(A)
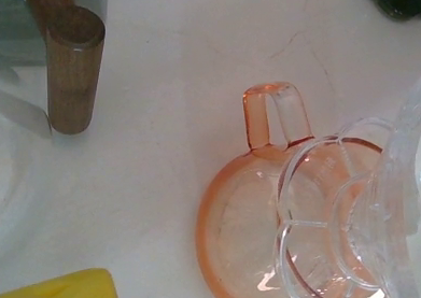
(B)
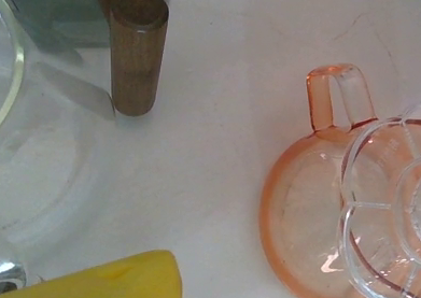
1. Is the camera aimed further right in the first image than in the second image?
Yes.
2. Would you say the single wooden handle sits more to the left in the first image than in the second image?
Yes.
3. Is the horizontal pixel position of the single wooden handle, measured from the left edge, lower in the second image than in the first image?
No.
